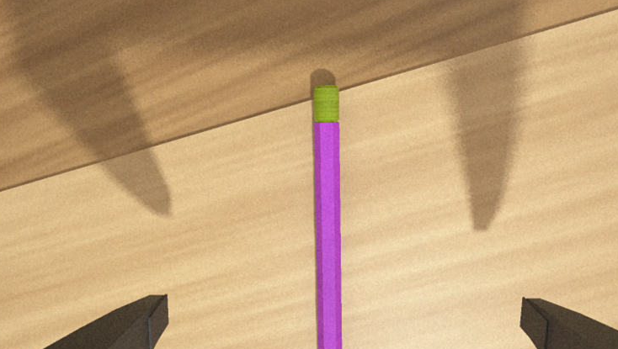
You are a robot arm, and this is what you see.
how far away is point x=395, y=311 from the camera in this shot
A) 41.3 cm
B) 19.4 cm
B
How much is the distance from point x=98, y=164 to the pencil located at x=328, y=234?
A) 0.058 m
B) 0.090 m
B
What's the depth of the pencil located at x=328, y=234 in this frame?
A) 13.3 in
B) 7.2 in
B
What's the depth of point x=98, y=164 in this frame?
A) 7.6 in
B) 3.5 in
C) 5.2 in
A
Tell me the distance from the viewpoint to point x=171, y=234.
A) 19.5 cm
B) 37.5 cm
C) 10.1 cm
A
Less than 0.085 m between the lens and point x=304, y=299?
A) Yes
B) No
B
